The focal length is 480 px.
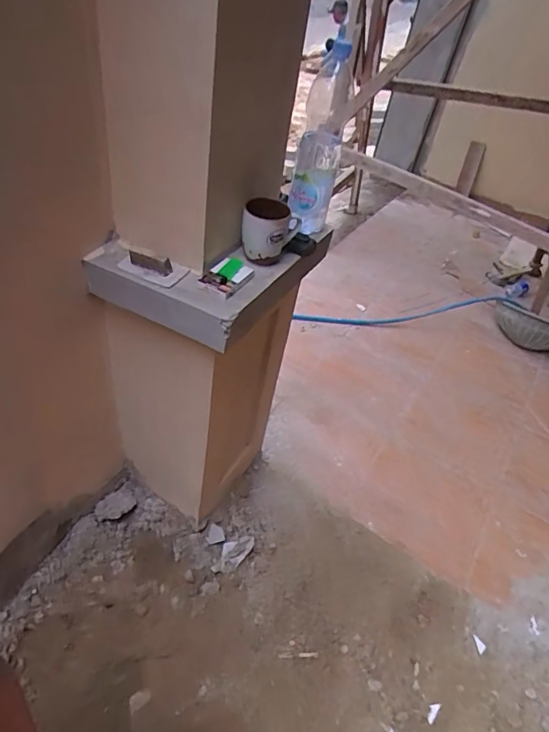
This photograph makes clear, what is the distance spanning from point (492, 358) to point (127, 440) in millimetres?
1434

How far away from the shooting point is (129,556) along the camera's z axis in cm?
122.0

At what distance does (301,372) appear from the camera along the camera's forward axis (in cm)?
179.1

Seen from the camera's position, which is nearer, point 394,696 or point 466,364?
point 394,696

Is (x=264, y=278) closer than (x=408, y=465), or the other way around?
(x=264, y=278)

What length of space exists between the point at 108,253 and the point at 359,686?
1.121m

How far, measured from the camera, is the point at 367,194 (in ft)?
8.718

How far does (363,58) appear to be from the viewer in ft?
6.360

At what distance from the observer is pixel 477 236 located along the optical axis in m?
2.548

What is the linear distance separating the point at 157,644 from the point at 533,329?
1.718 meters

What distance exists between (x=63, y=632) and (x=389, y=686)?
76.7cm

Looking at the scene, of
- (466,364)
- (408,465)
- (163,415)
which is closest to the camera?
(163,415)

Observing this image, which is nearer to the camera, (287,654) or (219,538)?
(287,654)

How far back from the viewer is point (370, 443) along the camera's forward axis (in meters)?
1.619

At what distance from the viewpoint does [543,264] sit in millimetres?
2222

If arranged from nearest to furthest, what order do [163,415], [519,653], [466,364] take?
[163,415] < [519,653] < [466,364]

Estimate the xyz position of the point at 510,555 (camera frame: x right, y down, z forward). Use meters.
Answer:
(0.675, 0.541, 1.377)

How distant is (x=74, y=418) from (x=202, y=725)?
0.723 m

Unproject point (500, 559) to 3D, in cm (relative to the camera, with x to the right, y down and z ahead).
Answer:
(63.9, 54.5, 136.2)

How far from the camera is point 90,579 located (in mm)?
1153

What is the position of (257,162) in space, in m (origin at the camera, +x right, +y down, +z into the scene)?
(-0.031, -0.378, 0.894)

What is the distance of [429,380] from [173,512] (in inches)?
42.52

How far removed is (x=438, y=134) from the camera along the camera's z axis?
2.543 meters
